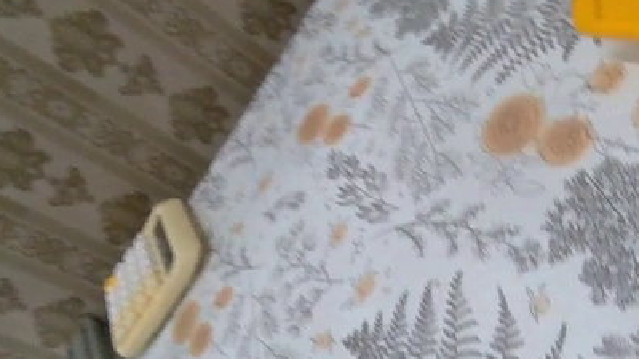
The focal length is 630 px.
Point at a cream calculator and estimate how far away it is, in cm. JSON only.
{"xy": [149, 276], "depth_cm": 58.2}
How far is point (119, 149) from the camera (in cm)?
67.7
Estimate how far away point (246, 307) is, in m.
0.478
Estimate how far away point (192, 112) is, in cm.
70.0
